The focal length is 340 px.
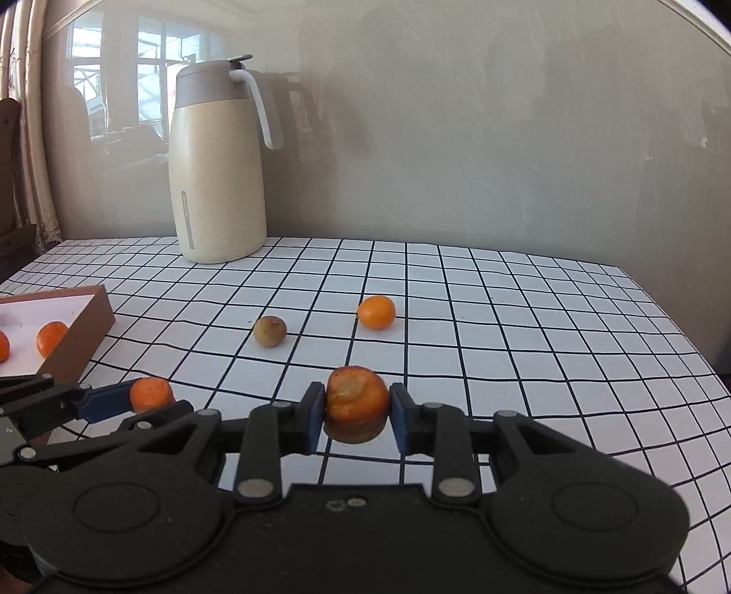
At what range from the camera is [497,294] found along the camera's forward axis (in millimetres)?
370

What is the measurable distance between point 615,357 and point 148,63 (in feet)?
2.630

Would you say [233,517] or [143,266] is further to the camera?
[143,266]

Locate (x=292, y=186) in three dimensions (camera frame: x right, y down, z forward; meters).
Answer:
(-0.100, -0.193, 0.497)

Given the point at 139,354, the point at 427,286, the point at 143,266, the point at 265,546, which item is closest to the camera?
the point at 265,546

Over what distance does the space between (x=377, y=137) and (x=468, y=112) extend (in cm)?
13.7

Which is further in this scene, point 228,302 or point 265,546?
point 228,302

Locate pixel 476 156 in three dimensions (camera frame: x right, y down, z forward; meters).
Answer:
(0.173, -0.224, 0.438)

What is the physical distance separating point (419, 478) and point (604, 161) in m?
0.533

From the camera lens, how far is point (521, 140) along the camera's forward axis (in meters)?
0.412

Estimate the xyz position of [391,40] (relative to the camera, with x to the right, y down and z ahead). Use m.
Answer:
(0.048, -0.379, 0.365)

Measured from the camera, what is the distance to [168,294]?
1.193 ft

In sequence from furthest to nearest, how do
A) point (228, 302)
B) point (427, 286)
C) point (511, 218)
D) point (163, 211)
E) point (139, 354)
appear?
point (163, 211) → point (511, 218) → point (427, 286) → point (228, 302) → point (139, 354)

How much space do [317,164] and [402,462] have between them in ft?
1.409

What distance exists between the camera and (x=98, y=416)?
0.461 ft

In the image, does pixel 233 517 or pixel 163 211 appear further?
pixel 163 211

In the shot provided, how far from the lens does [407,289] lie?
0.377 metres

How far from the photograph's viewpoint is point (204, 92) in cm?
32.0

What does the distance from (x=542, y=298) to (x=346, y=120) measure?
0.357 meters

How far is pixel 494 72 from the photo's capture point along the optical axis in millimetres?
367

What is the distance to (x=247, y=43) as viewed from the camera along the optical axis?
382 mm

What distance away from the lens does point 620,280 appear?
1.364 feet

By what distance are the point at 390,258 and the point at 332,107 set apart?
0.238 meters
